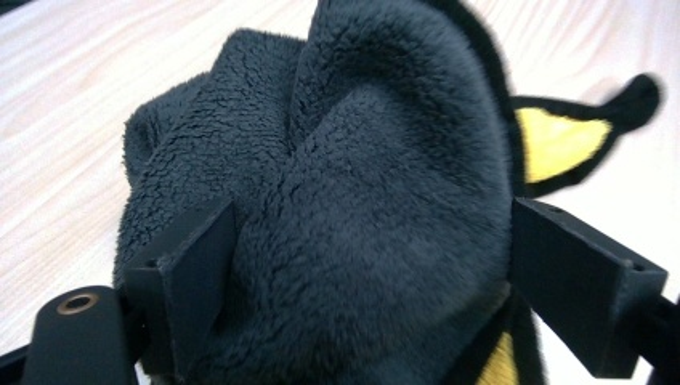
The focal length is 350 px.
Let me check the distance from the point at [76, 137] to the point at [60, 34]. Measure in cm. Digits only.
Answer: 10.6
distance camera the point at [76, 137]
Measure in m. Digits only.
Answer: 0.182
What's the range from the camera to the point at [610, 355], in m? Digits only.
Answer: 0.063
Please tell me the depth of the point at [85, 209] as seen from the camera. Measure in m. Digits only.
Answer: 0.157
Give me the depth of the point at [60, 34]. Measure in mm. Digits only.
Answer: 233
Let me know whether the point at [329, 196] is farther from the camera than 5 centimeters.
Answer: yes
